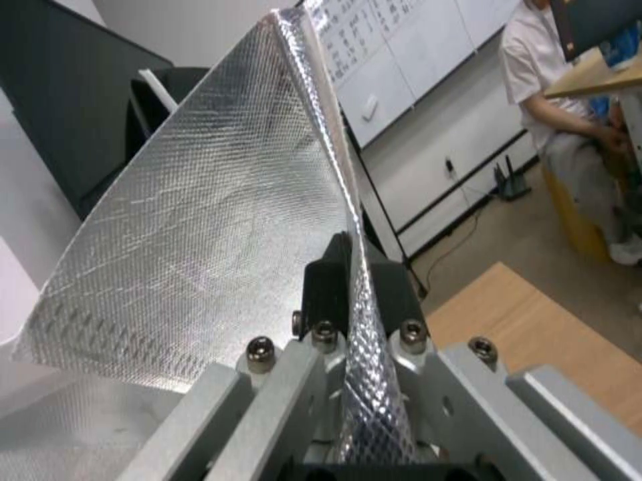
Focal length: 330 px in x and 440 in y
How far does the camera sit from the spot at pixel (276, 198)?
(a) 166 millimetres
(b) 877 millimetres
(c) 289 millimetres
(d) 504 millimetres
a
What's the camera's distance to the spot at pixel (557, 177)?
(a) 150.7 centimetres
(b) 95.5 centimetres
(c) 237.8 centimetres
a
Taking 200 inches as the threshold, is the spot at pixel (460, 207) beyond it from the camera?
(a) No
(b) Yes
a
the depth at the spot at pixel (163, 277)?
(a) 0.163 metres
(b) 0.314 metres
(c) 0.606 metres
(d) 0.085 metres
a
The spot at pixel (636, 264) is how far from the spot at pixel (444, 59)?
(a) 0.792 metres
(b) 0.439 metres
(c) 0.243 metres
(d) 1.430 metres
d
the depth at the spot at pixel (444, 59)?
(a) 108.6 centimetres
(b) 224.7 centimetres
b
